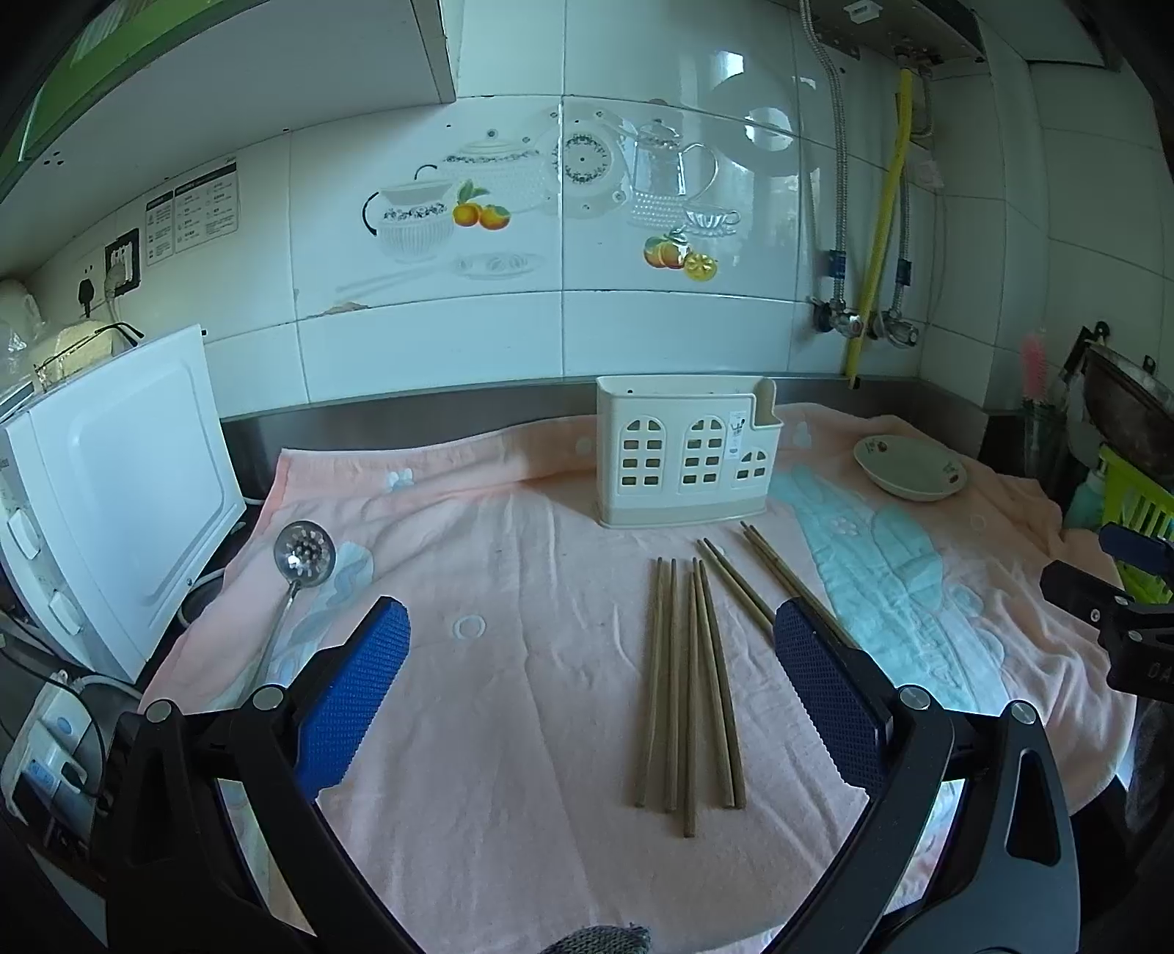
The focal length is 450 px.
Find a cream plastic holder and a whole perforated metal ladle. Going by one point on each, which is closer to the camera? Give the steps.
Cream plastic holder: pixel (687, 445), depth ≈ 42.7 cm
Whole perforated metal ladle: pixel (303, 548), depth ≈ 36.0 cm
Compare the depths: 36.0 < 42.7
Closer: whole perforated metal ladle
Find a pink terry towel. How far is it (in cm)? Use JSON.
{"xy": [483, 803], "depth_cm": 20.3}
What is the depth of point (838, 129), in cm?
40.4
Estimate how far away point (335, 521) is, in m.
0.445
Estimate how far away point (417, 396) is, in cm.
50.0
